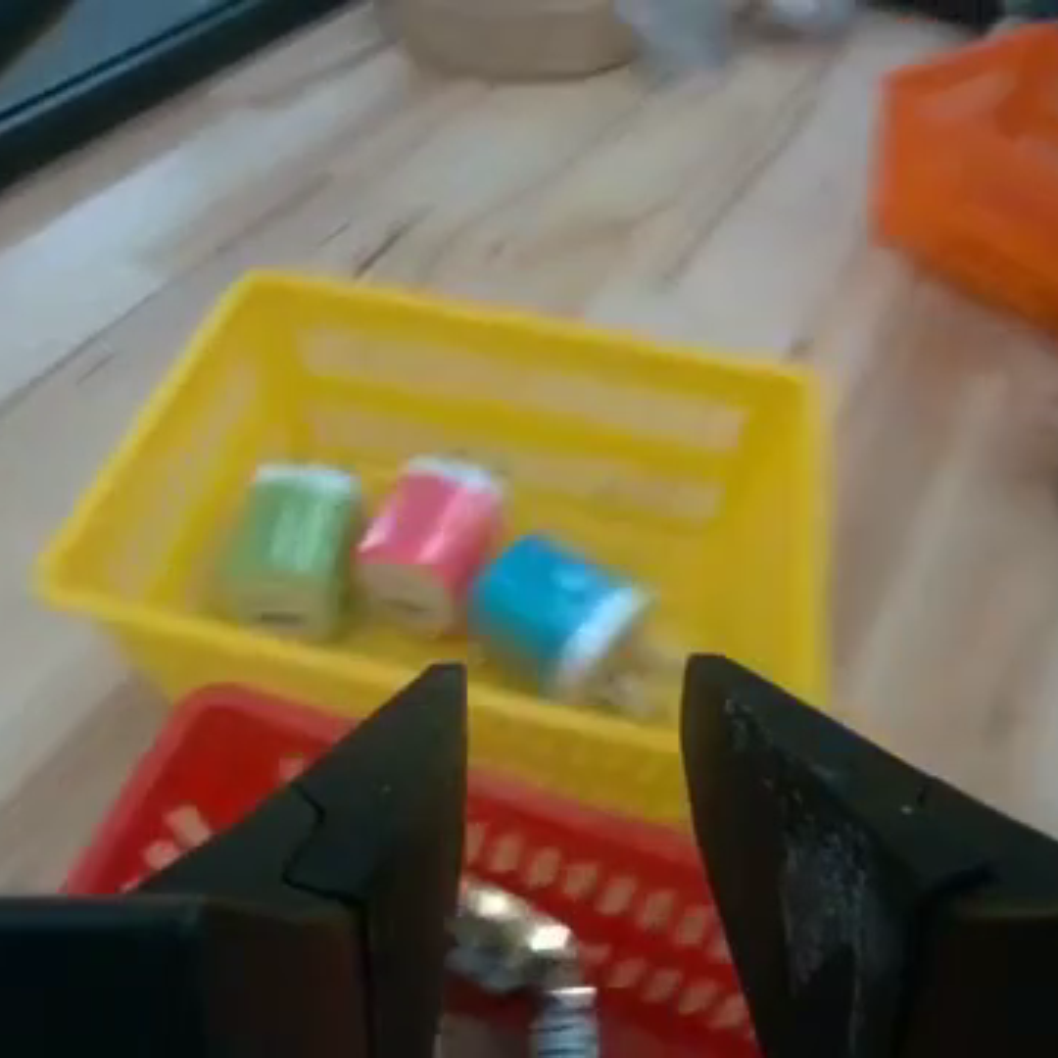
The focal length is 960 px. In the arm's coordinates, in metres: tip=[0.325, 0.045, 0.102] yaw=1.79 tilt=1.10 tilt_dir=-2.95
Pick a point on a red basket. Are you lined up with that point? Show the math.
Red basket: at (603, 868)
Spot straight below the gripper: (536, 931)
Offset right in the picture: about 0.011 m
Offset up in the picture: about 0.008 m
Picture right, in the arm's axes = (cos(yaw), sin(yaw)) = (cos(1.79), sin(1.79)) = (-0.217, 0.976)
Picture up, in the arm's axes = (-sin(yaw), cos(yaw)) = (-0.976, -0.217)
Move = offset right * picture right + offset up * picture up = 0.011 * (-0.217, 0.976) + 0.008 * (-0.976, -0.217) = (-0.010, 0.009) m
New position = tip + move = (0.325, 0.045) + (-0.010, 0.009) = (0.315, 0.054) m
Distance to move = sqrt((-0.010)^2 + 0.009^2) = 0.013 m
Lined up (within 0.02 m)? 0.013 < 0.02, so yes
